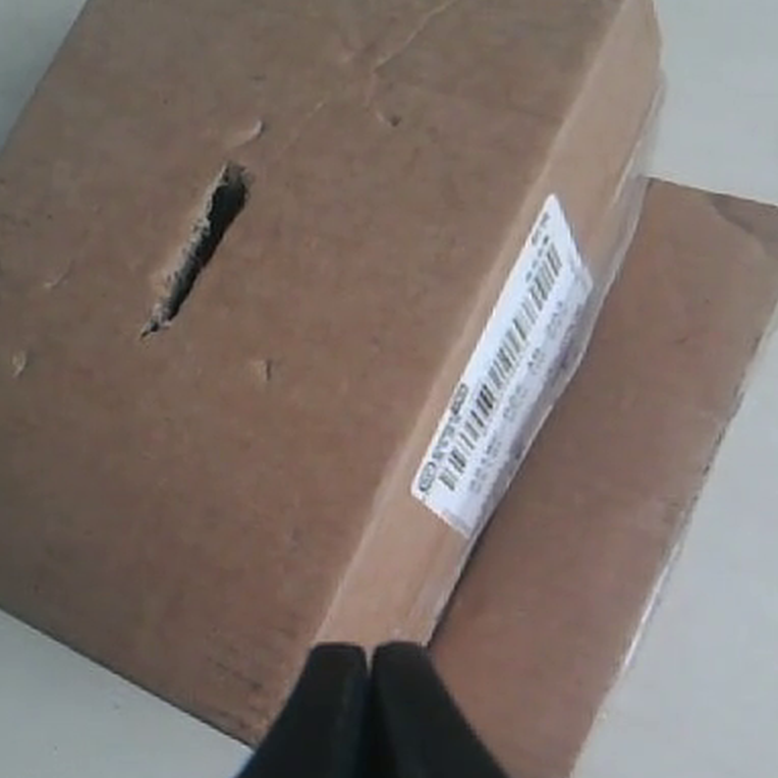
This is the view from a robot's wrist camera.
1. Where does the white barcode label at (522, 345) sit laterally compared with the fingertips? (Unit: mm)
Looks like 42 millimeters right.
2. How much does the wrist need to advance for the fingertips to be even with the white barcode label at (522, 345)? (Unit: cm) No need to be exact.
About 14 centimeters.
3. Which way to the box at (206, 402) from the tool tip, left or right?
Easy: left.
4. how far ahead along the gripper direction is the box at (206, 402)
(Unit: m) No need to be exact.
0.11 meters along the approach axis.
